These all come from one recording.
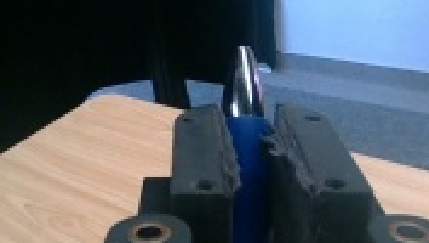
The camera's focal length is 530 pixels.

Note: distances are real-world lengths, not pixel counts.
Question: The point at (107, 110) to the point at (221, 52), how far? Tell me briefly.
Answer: Best guess: 1.05 meters.

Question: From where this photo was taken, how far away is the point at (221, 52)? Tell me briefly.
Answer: It's roughly 1.66 meters from the lens.

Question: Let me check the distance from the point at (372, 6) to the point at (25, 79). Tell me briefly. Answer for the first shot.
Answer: I'd say 1.16 meters.

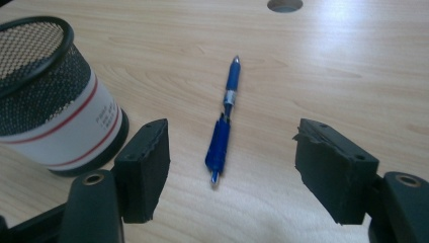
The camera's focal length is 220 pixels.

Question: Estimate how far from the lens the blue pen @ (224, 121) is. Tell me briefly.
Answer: 0.20 meters, roughly.

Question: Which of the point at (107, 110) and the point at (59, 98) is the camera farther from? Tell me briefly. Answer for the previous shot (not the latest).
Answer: The farther one is the point at (59, 98).

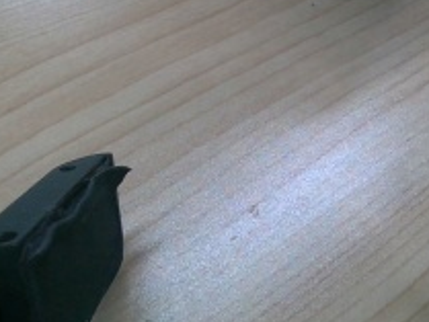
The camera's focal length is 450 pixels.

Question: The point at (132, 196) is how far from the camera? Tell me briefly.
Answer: Around 0.12 meters.

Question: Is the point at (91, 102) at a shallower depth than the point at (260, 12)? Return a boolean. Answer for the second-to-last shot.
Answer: True

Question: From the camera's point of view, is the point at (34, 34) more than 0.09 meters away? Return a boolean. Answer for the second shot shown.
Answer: True

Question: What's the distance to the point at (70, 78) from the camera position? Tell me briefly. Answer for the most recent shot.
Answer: The depth is 0.14 meters.

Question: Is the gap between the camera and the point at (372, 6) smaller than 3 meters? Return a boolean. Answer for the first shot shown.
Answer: True

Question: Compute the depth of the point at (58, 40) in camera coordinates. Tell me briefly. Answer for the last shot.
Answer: I'd say 0.15 meters.

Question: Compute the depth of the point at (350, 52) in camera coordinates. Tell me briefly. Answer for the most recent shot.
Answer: It's 0.15 meters away.

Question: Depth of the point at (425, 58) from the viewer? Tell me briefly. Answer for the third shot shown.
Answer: Approximately 0.15 meters.

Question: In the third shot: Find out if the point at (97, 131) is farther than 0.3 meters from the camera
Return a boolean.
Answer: False

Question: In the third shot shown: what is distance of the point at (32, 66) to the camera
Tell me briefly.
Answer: Roughly 0.15 meters from the viewpoint.

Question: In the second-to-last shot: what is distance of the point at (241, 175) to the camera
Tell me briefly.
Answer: About 0.17 meters from the camera.

